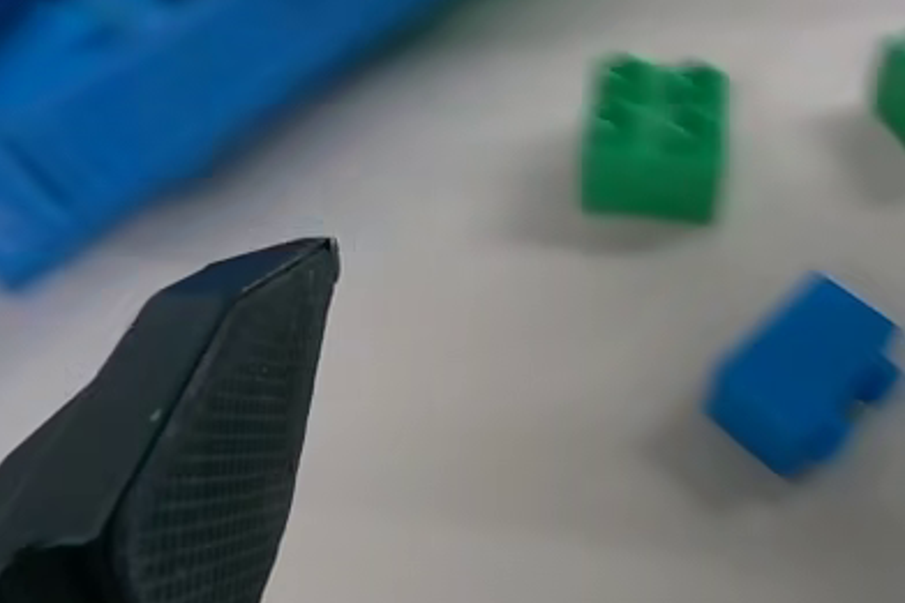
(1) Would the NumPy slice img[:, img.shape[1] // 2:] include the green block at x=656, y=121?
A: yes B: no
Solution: A
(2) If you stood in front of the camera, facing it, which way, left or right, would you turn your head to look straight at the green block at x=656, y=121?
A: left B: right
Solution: A
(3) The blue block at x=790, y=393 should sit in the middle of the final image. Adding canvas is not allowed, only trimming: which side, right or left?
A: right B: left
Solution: B
